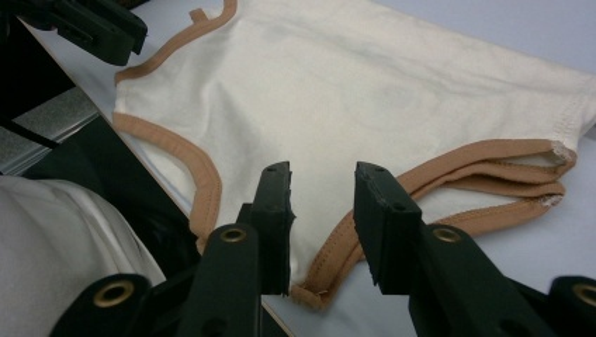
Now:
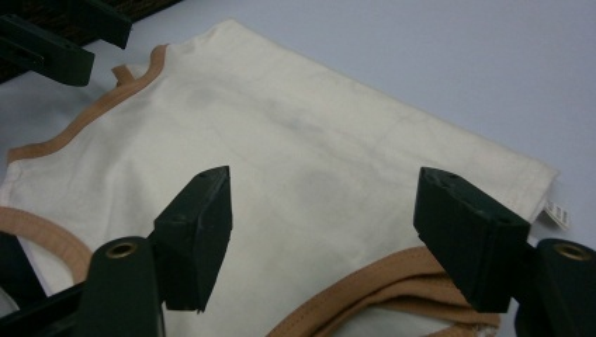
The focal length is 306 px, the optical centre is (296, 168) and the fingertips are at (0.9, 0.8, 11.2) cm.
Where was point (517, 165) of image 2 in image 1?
[581, 79]
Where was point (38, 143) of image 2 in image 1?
[137, 66]
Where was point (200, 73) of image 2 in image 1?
[270, 15]
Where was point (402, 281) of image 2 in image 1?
[476, 163]
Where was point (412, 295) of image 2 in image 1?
[485, 174]
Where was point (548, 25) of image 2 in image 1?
out of view
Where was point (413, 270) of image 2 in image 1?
[485, 155]
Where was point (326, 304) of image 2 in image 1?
[407, 182]
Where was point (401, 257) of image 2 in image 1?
[473, 147]
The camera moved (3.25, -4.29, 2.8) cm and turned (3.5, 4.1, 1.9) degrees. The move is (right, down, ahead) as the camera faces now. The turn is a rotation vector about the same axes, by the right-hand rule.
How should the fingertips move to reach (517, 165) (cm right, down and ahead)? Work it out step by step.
Same point in image 1: (581, 79)
Lens distortion: small
Corrected for the turn = (581, 79) rotated by (-3.5, -4.1, -1.9) degrees = (536, 95)
Parallax in y = 95 − 165 = -70 px
Pixels from centre = 95 − 168 = -73 px
Depth = (focal length × move down − pixels from centre × move ahead) ÷ parallax = (306 × (-4.29) − (-73) × 2.8) ÷ (-70) = (-1312.74 − (-204.4)) ÷ (-70) = -1108.34 ÷ (-70) = 15.8 cm
Right of the camera = (x − centre x) × depth ÷ focal length = (517 − 296) × 15.8 ÷ 306 = 11.4 cm
Down from the camera = (y − centre y) × depth ÷ focal length = (165 − 168) × 15.8 ÷ 306 = -0.2 cm
Offset = (right, down, depth) − fingertips = (11.4, -0.2, 15.8) − (0.9, 0.8, 11.2) = (10.5, -1.0, 4.6) cm
Is that point where the fingertips would close? no
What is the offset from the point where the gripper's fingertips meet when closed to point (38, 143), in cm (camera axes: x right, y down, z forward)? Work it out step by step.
Same point in image 1: (137, 66)
Lens distortion: small
Corrected for the turn = (137, 66) rotated by (-3.5, -4.1, -1.9) degrees = (108, 88)
Parallax in x = 108 − 38 = 70 px
Pixels from centre = 108 − 296 = -188 px
Depth = (focal length × move right − pixels from centre × move ahead) ÷ parallax = (306 × 3.25 − (-188) × 2.8) ÷ 70 = (994.5 − (-526.4)) ÷ 70 = 1520.9 ÷ 70 = 21.7 cm
Right of the camera ≈ -18.5 cm
Down from the camera ≈ -1.8 cm
Offset = (right, down, depth) − fingertips = (-18.5, -1.8, 21.7) − (0.9, 0.8, 11.2) = (-19.4, -2.6, 10.5) cm
Is that point where the fingertips would close? no
